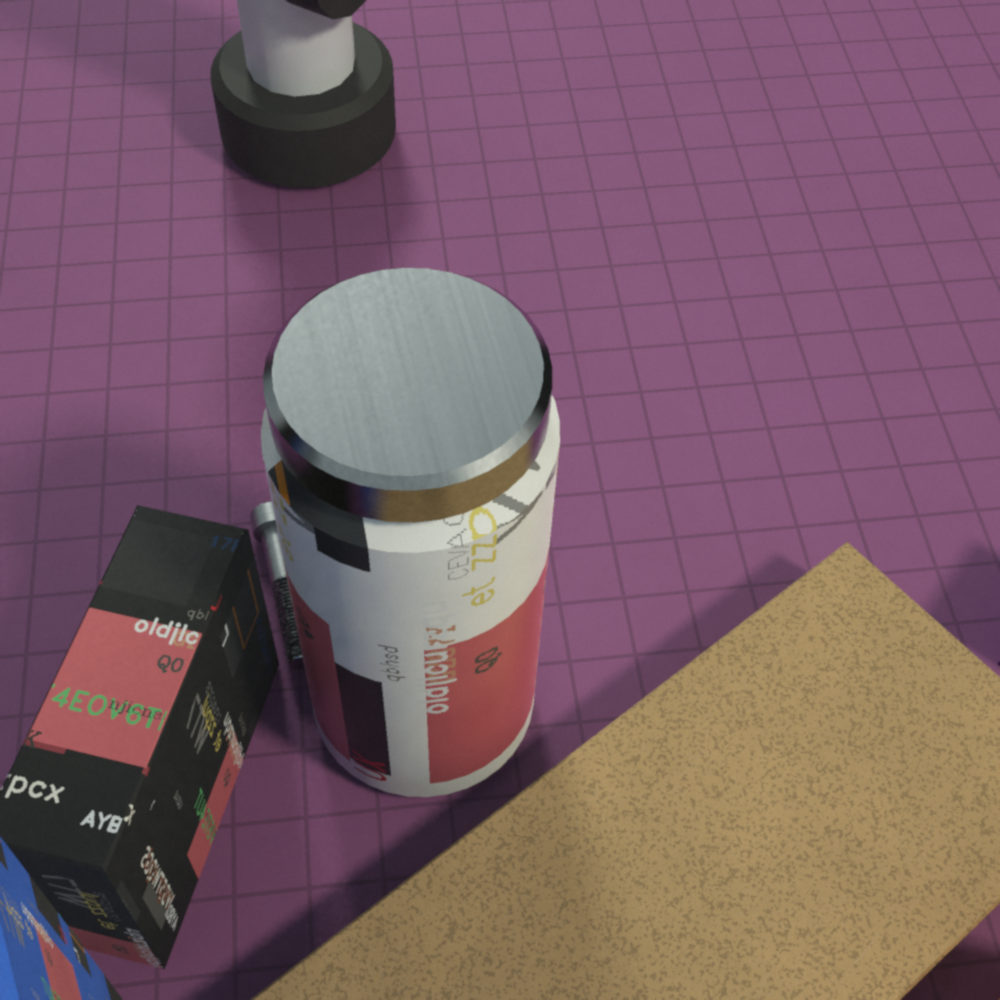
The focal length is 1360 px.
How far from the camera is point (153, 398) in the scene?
0.461 meters

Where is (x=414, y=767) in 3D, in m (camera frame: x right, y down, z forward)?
(-0.023, 0.071, 0.360)

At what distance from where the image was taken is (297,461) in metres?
0.267

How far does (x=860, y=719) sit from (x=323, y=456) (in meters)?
0.185

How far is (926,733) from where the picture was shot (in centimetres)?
36.9

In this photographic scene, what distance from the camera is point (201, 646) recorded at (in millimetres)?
326

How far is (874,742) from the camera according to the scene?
1.206ft

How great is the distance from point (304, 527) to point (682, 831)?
0.454ft

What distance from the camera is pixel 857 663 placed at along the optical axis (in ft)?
1.250

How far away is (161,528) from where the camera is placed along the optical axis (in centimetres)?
34.3

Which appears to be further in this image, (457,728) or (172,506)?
(172,506)

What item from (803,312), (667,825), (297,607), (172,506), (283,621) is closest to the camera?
(297,607)

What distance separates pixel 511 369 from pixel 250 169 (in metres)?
0.278

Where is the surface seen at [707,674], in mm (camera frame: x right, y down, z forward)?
(58, 48, 378)

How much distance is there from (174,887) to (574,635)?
0.450 feet

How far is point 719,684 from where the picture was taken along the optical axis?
37.6cm

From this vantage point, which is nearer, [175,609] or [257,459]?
[175,609]
